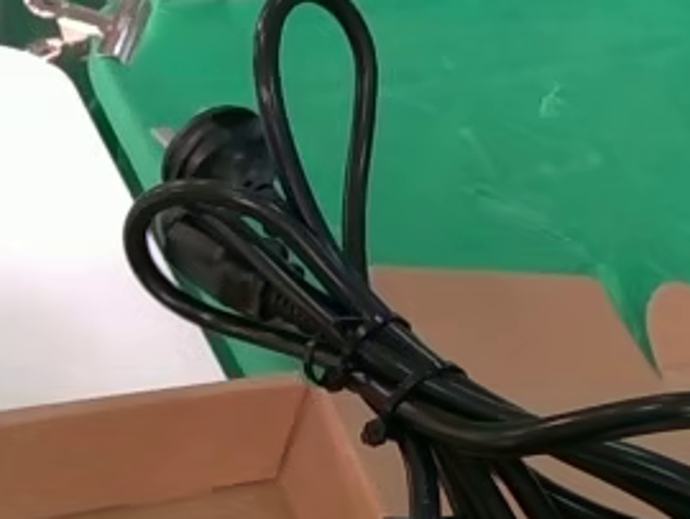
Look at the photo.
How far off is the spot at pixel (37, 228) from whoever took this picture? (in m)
It's about 0.46 meters away.

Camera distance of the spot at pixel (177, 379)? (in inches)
Depth: 16 inches.

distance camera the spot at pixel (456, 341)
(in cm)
Roughly 39 centimeters from the viewpoint.

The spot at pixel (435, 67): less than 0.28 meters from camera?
no

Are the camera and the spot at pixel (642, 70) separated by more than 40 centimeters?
yes

